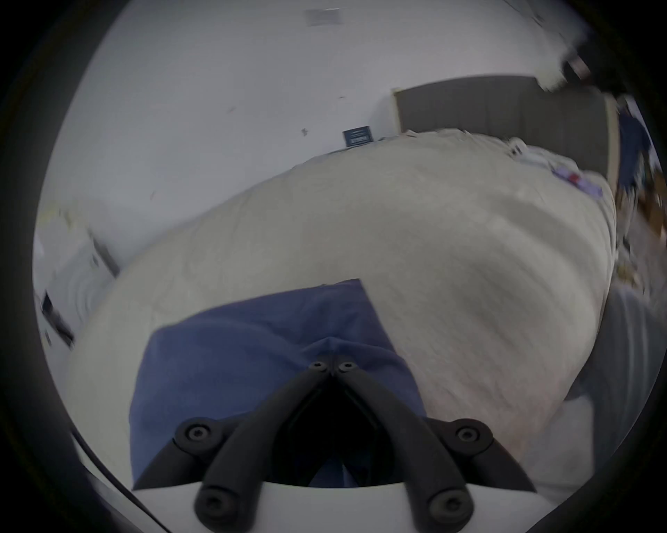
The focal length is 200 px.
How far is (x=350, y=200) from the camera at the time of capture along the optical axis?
33.7 centimetres

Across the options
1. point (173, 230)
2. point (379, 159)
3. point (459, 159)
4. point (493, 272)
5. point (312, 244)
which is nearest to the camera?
point (493, 272)

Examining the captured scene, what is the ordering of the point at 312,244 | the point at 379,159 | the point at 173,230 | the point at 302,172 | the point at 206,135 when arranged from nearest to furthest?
the point at 312,244
the point at 379,159
the point at 302,172
the point at 206,135
the point at 173,230

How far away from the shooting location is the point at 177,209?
0.899 metres

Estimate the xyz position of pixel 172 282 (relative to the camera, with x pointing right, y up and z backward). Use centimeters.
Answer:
(-32.4, -3.1, -30.7)

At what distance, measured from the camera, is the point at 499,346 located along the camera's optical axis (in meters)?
0.102

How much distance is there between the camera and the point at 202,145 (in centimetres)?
78.0

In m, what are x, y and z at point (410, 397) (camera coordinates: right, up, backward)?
(0.047, -0.081, -0.099)

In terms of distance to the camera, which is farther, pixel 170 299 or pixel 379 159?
pixel 379 159

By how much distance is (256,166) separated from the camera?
952 millimetres

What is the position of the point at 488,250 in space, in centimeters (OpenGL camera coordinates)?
(16.4, 1.8, -16.8)

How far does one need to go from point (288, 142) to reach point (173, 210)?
78.9cm

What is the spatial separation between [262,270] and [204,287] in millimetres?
108

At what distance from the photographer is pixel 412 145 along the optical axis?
1.976 ft

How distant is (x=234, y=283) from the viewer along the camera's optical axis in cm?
24.4

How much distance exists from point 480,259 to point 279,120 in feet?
3.754

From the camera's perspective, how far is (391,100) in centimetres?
90.8

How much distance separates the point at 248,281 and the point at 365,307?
16.0 centimetres

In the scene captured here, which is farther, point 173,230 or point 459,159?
point 173,230

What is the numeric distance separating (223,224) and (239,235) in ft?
0.528

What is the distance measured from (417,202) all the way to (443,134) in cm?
68.9

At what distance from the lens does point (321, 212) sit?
13.02 inches

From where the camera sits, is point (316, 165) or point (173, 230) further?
point (173, 230)
